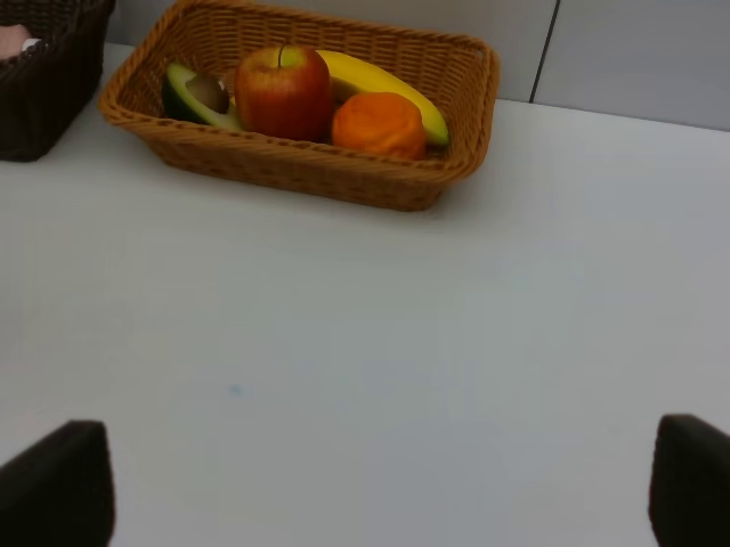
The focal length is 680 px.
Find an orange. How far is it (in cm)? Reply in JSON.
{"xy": [376, 122], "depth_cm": 52.6}
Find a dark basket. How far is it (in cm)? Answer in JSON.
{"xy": [49, 82], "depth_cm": 53.8}
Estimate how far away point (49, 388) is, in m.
0.432
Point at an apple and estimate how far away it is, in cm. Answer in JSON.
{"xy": [285, 101], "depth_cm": 52.8}
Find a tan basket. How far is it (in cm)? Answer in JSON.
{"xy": [207, 34], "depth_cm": 63.1}
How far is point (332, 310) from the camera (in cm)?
48.7
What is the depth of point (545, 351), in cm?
47.2
